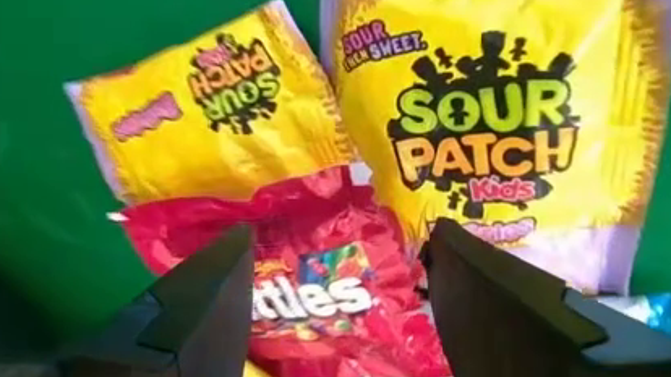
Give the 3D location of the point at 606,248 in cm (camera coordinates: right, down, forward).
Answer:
(6.4, 1.4, 12.9)

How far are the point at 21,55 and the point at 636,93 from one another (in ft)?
0.530

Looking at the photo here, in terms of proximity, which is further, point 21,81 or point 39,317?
point 39,317

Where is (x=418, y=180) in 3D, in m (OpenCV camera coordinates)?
(0.019, -0.002, 0.125)

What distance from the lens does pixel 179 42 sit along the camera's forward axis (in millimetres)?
136

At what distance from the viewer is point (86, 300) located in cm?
18.3

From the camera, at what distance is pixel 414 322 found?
0.137 metres

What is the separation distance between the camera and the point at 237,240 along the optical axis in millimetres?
91

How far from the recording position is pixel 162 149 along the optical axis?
0.140 m

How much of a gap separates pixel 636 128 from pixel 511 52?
0.032m

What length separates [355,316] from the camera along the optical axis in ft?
0.456

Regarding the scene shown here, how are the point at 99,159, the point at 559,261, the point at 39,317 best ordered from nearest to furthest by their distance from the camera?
1. the point at 559,261
2. the point at 99,159
3. the point at 39,317

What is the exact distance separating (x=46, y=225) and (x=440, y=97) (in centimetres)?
13.9

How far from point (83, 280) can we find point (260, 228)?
8.5 cm

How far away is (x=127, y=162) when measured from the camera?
14.7 cm

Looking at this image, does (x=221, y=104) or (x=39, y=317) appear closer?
(x=221, y=104)

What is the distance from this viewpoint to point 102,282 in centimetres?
17.8

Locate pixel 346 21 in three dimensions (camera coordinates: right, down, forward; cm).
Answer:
(0.2, -3.9, 12.0)

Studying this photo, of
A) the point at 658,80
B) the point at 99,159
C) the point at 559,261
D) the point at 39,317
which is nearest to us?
the point at 658,80

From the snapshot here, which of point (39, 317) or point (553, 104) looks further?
point (39, 317)

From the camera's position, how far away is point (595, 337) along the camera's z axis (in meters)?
0.064

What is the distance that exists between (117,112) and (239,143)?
0.123 ft
